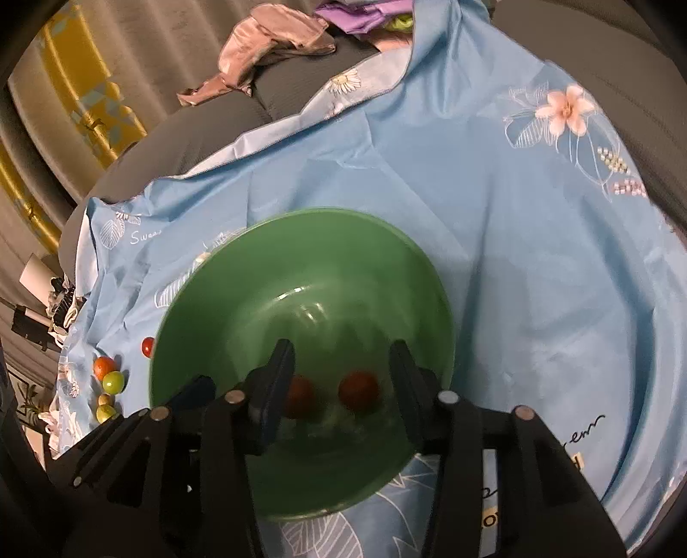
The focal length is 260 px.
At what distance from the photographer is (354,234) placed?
0.610 ft

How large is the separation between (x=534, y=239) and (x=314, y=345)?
23.2 centimetres

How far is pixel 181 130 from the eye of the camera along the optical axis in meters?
0.418

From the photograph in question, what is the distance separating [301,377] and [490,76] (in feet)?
1.848

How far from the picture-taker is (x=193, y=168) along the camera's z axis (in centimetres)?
43.7

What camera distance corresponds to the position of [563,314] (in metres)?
0.160

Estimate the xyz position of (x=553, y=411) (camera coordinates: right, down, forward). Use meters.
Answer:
(0.147, 0.092, 0.124)

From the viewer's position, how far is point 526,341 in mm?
161

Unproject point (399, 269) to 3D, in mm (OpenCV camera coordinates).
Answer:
(36, -7, 169)

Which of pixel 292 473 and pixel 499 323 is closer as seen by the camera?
pixel 292 473

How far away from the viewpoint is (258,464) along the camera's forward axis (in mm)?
144

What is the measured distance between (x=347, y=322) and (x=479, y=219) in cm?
16.8

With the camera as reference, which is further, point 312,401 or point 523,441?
point 312,401

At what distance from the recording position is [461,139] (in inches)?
13.33

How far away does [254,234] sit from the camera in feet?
0.664

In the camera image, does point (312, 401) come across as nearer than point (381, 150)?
Yes

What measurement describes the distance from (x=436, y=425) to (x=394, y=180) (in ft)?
0.983
